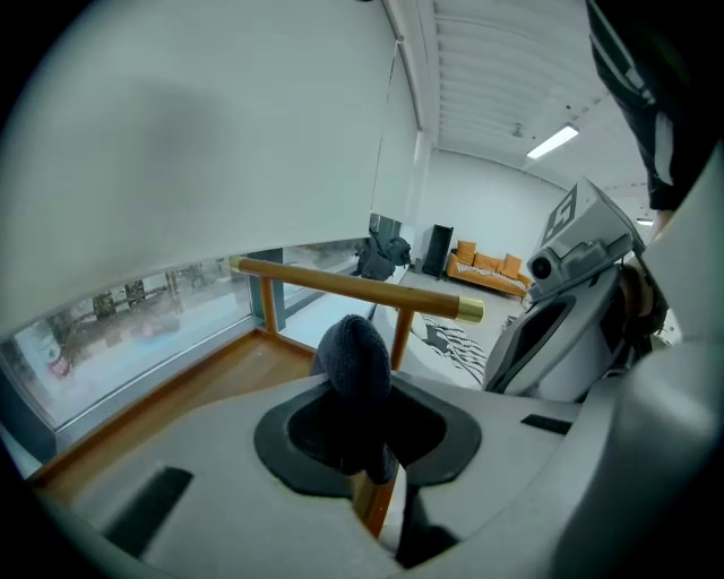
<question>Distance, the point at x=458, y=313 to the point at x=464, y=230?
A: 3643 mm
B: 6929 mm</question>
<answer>A</answer>
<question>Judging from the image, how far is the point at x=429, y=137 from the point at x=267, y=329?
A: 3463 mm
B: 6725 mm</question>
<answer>A</answer>
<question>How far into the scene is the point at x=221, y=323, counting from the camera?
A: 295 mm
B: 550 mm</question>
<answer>B</answer>
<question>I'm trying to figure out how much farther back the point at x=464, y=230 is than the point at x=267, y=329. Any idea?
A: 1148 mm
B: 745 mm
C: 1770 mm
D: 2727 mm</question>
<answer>D</answer>
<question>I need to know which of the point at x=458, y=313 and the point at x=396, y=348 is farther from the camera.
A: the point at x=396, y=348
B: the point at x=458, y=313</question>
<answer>A</answer>
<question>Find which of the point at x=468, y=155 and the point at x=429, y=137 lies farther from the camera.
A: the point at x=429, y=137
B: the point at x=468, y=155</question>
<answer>B</answer>
